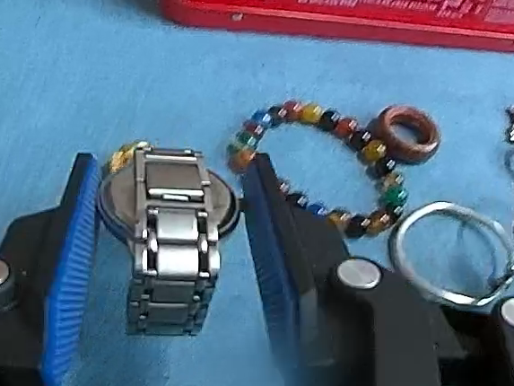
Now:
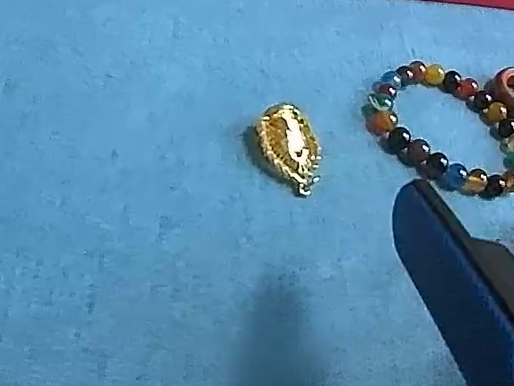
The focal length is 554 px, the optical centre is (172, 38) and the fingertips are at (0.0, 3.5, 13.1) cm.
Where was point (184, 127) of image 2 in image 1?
[43, 159]
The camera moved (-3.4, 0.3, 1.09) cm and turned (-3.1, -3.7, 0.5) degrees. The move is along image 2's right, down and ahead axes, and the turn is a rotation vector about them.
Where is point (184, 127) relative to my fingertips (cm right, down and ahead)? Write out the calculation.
Same point in image 1: (43, 159)
Lens distortion: small
Corrected for the turn = (43, 159) rotated by (3.1, 3.7, -0.5) degrees = (82, 128)
Parallax in x = 82 - 184 = -102 px
Pixels from centre = 82 - 172 = -90 px
Depth = (focal length × move right - pixels from centre × move ahead) / parallax = (554 × (-3.4) - (-90) × 1.09) / (-102) = (-1883.6 - (-98.1)) / (-102) = -1785.5 / (-102) = 17.5 cm
Right of the camera = (x - centre x) × depth / focal length = (184 - 172) × 17.5 / 554 = 0.4 cm
Down from the camera = (y - centre y) × depth / focal length = (127 - 38) × 17.5 / 554 = 2.8 cm
From the fingertips = (right, down, depth) - fingertips = (0.4, 2.8, 17.5) - (0.0, 3.5, 13.1) = (0.4, -0.7, 4.4) cm
If I closed now, would that point be between the fingertips? no
